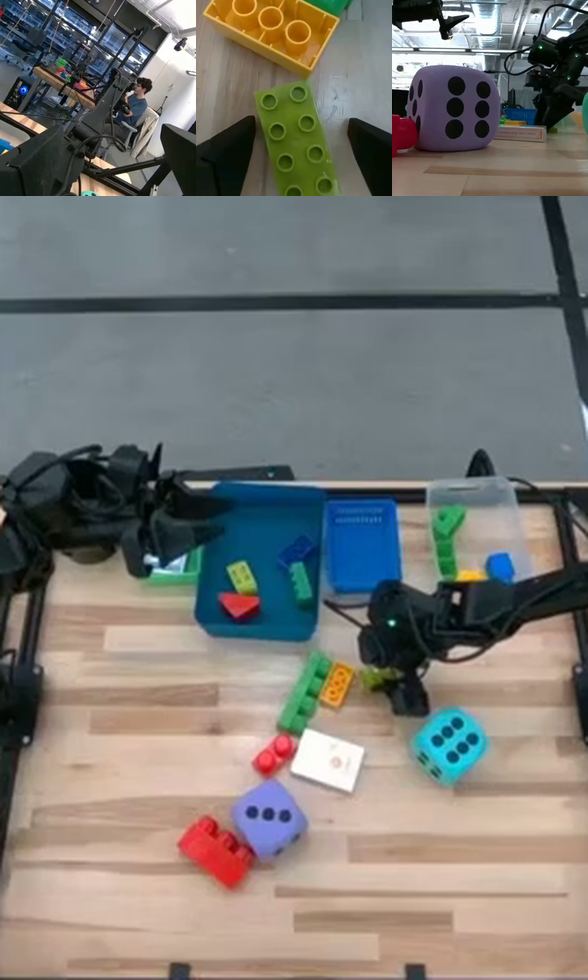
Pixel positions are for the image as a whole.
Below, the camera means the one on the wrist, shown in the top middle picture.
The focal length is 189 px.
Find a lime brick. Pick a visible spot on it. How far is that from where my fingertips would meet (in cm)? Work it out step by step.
Where the fingertips would meet: at (302, 124), depth ≈ 10.9 cm
Lime brick: at (293, 134), depth ≈ 8.5 cm
Ahead = object depth - fingertip depth = 8.5 - 10.9 = -2.4 cm
Right of the fingertips ≈ -0.7 cm
Down from the fingertips ≈ 0.1 cm
Straight-line distance = √(ahead² + right² + down²) = √((-2.4)² + (-0.7)² + 0.1²) = 2.5 cm
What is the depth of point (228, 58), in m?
0.10
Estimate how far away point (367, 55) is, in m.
0.10
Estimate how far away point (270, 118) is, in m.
0.09
